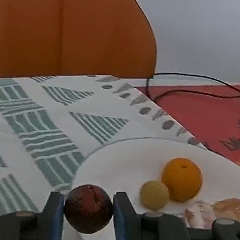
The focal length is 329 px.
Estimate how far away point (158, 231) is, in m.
0.10
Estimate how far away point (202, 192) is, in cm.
31.3
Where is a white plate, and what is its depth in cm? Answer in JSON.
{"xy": [115, 154], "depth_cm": 30.9}
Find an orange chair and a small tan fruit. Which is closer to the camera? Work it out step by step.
Orange chair: pixel (60, 24), depth ~ 76.5 cm
Small tan fruit: pixel (154, 195), depth ~ 28.5 cm
Depths: 28.5 < 76.5
Answer: small tan fruit
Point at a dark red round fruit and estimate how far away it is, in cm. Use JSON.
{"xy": [87, 207], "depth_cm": 13.4}
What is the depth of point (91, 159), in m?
0.29
